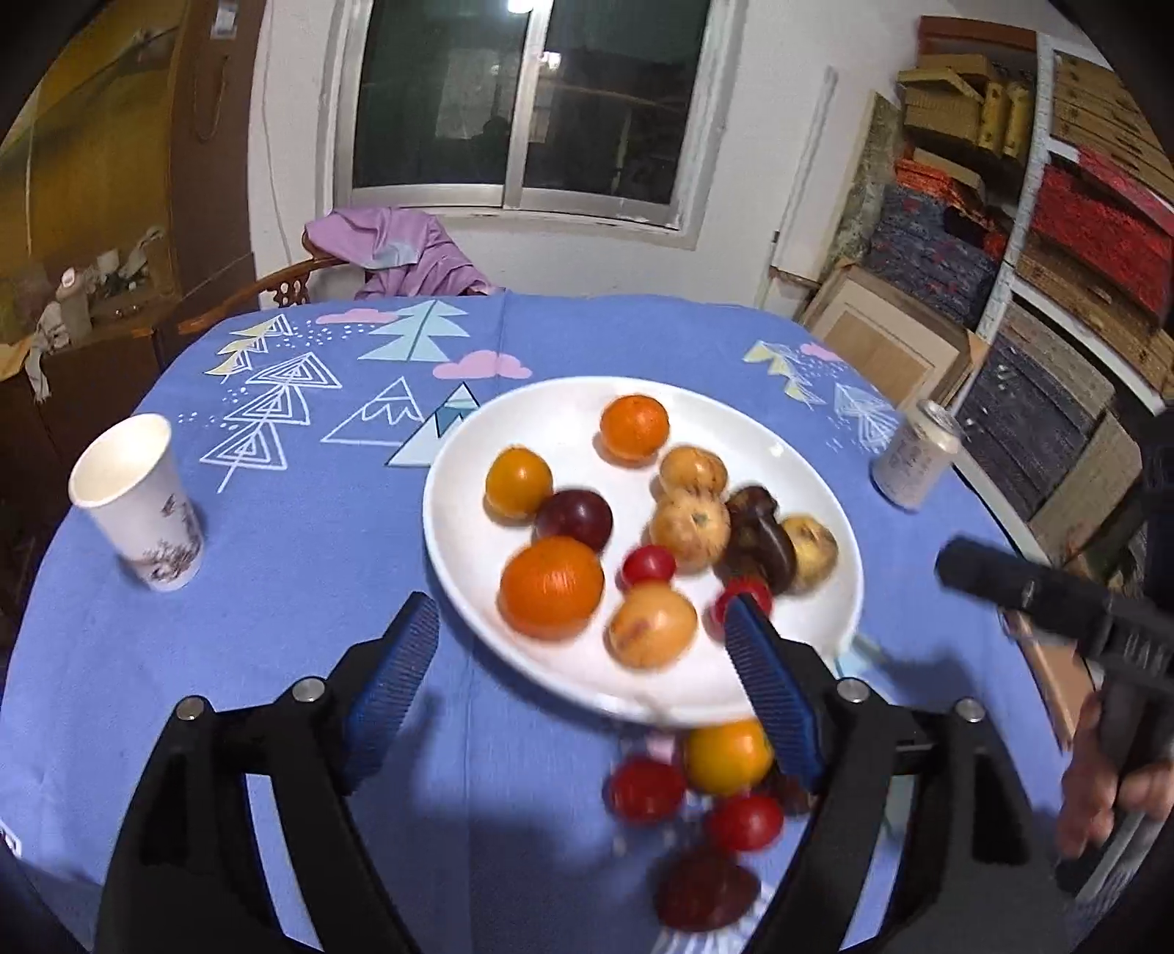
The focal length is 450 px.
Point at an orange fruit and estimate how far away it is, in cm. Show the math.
Position in the image: (552, 588)
Opposite edges: (527, 635), (574, 539)
Size in pixels = sqrt((574 - 527)**2 + (635 - 539)**2) = 107 px
Real size ~ 4.6 cm
Distance from the camera = focal length * real size / size in pixels = 450 * 4.6 / 107 = 19.3 cm
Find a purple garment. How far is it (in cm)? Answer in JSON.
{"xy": [409, 253], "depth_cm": 85.6}
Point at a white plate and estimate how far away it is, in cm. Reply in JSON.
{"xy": [552, 419], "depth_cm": 31.3}
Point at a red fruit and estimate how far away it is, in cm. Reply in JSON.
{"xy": [646, 789], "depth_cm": 14.0}
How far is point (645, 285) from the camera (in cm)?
134.5
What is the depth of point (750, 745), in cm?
14.8
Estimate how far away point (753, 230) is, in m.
1.25
